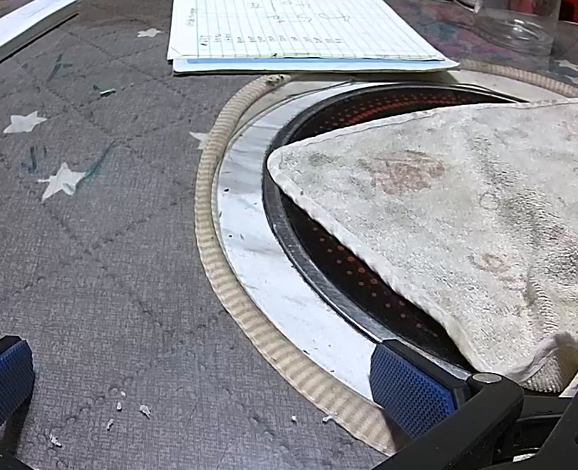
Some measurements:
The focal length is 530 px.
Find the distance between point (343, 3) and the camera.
~442 mm
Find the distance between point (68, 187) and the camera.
~219 mm
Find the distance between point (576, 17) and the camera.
~1883 mm
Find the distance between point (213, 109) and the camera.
~279 mm
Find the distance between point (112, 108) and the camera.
~277 mm
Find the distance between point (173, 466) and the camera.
~129 mm
